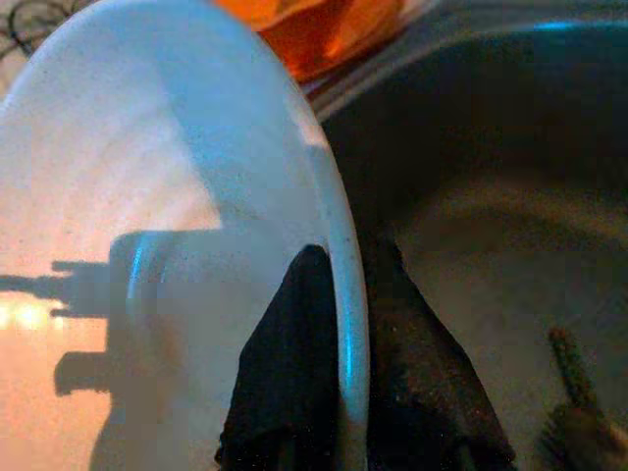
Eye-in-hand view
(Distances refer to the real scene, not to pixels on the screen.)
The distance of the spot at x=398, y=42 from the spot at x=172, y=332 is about 31.7 centimeters.
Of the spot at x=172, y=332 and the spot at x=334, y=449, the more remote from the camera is the spot at x=172, y=332.
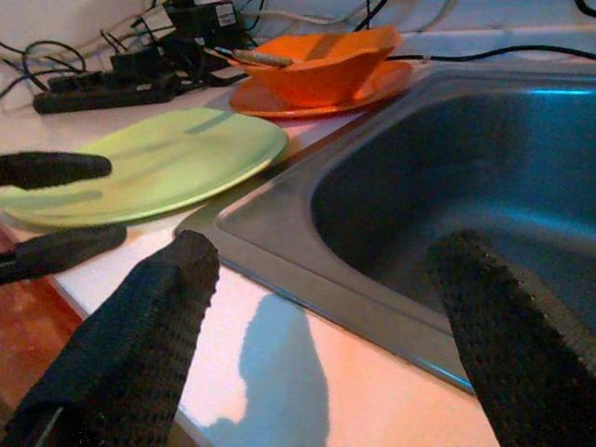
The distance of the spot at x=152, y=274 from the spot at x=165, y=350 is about 1.5 centimeters.
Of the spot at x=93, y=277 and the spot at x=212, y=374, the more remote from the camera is the spot at x=93, y=277.
